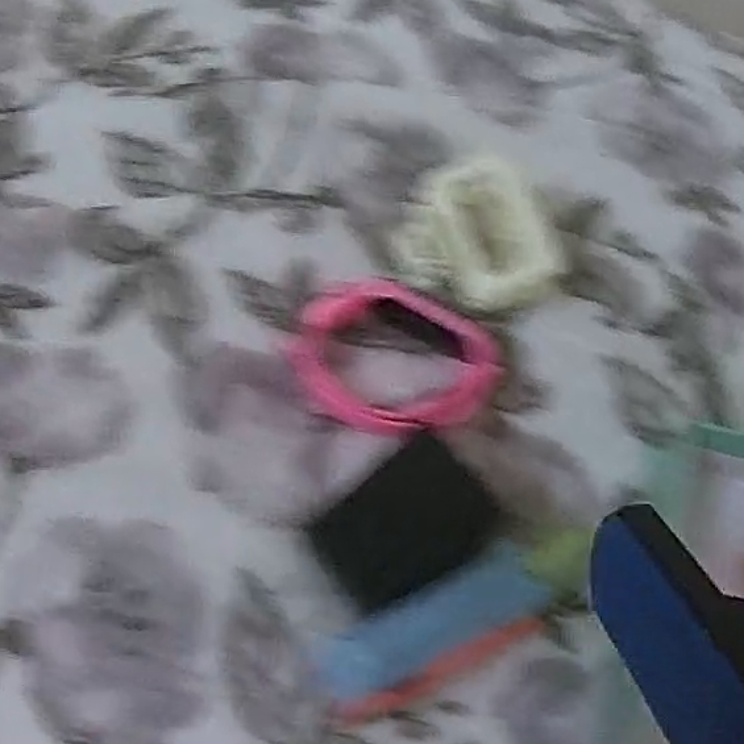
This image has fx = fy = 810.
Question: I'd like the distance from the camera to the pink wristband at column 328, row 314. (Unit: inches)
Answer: Estimated at 10.6 inches.

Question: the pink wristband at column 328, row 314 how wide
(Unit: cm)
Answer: I'd say 6.7 centimetres.

